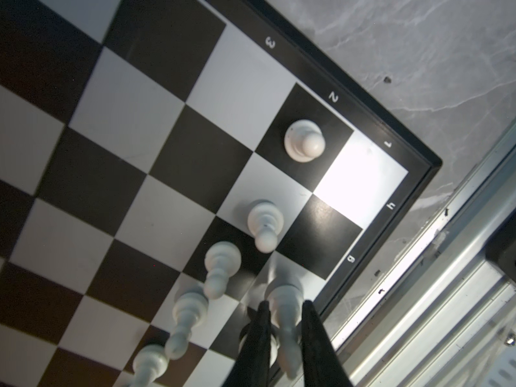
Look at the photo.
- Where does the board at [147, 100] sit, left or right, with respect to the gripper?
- Left, I think.
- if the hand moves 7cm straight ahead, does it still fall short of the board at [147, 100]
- no
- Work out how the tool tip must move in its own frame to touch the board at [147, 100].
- It's 5.3cm left, 7.9cm up and 2.9cm forward in the gripper's frame.
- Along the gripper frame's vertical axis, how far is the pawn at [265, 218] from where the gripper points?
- The TCP, moving up or down in the gripper's frame to center on the pawn at [265, 218], needs to go 3.7cm up.
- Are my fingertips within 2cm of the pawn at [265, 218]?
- no
